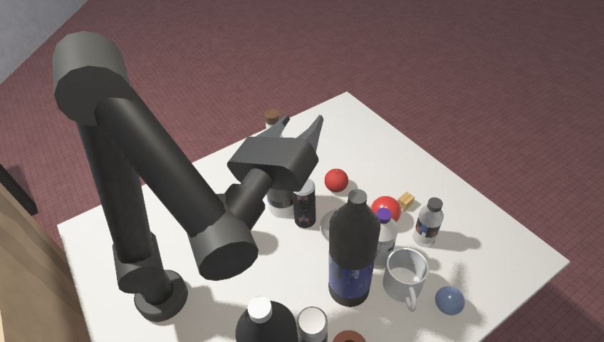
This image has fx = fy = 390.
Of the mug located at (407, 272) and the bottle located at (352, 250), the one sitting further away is the mug.
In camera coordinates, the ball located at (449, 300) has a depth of 762 millimeters.
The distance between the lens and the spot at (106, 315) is 826 millimeters.
